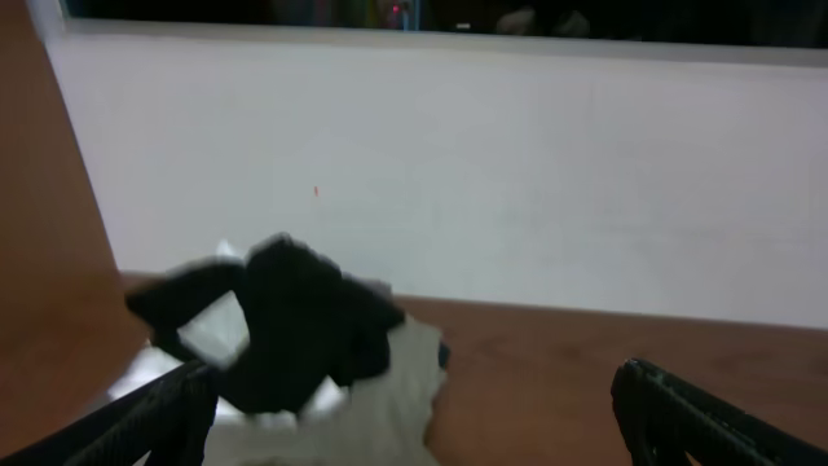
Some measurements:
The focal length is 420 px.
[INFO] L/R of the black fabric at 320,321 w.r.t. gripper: left
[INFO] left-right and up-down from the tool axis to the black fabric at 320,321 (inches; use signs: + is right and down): [-3.6, 6.8]
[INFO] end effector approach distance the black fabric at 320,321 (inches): 9.6
